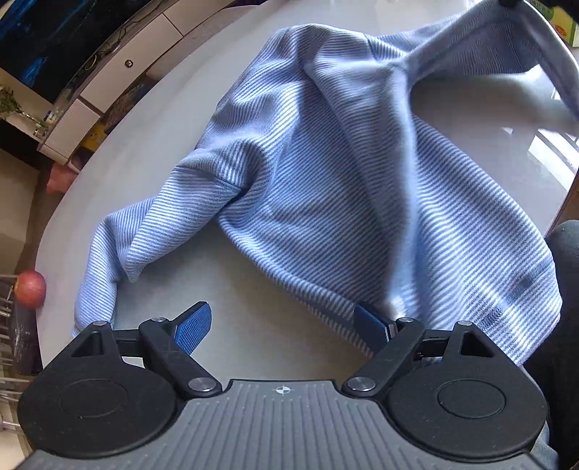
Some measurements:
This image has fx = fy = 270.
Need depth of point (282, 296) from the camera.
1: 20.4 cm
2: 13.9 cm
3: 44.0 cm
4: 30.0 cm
1
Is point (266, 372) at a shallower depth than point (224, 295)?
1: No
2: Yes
2
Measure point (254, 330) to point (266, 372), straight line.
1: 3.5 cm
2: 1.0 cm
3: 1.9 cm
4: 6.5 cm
1
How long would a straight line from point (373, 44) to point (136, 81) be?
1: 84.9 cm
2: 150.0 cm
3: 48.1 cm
2
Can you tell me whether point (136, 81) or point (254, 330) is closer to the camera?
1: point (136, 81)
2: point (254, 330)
2
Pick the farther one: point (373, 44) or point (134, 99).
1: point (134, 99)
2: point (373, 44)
1
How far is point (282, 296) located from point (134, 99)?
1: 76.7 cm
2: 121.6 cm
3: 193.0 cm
2
